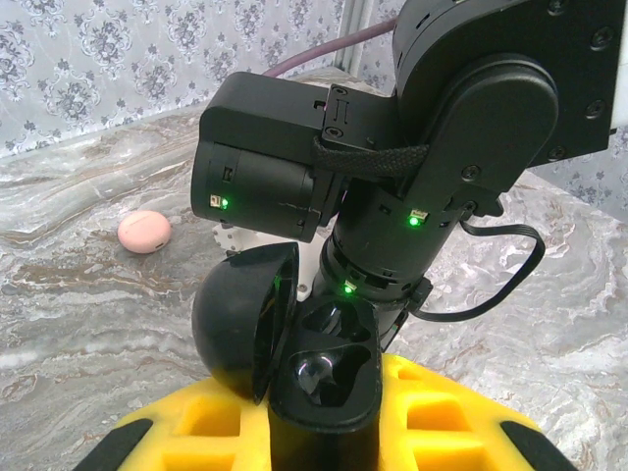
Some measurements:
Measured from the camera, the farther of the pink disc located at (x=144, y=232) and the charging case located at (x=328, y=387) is the pink disc.
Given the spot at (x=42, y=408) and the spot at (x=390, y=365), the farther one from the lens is the spot at (x=42, y=408).
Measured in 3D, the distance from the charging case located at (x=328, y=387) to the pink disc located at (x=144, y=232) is 0.35 metres.
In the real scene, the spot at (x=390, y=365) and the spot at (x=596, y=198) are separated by 0.72 metres, point to point.
